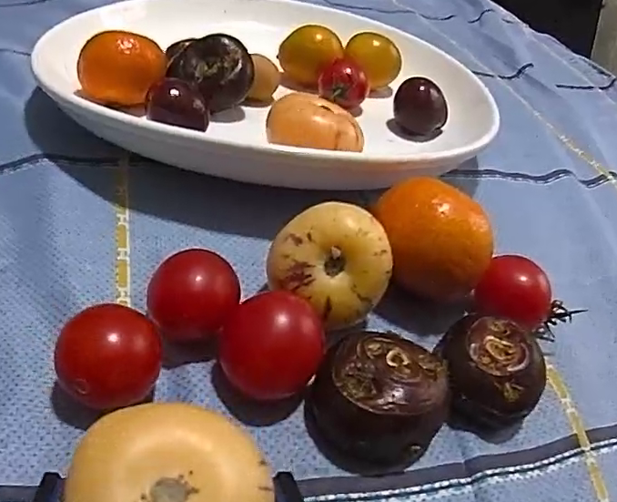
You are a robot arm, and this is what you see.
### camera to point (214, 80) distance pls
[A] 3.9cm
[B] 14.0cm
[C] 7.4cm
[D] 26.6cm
D

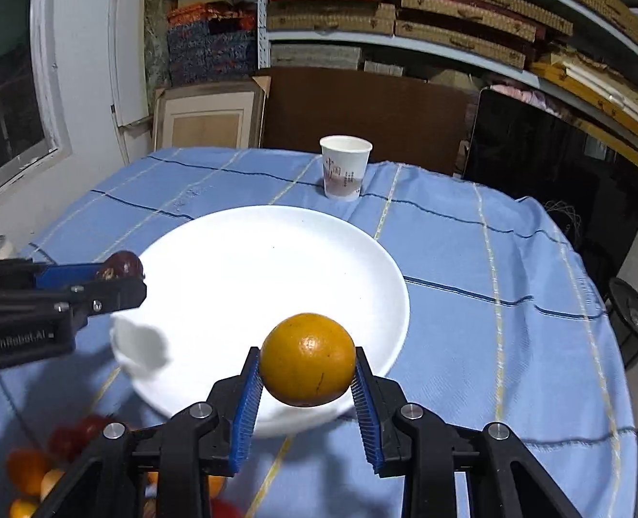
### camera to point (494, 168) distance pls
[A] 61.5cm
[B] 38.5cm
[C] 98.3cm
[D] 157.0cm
C

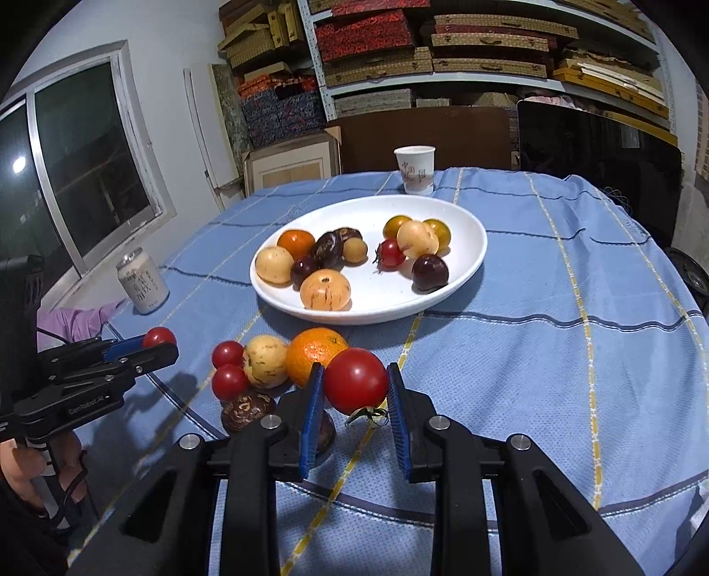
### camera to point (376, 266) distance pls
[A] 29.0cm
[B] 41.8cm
A

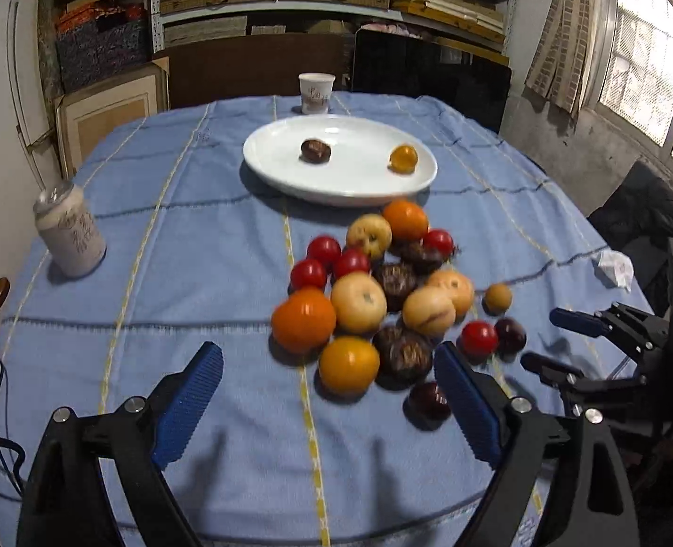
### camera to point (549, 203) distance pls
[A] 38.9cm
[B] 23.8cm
A

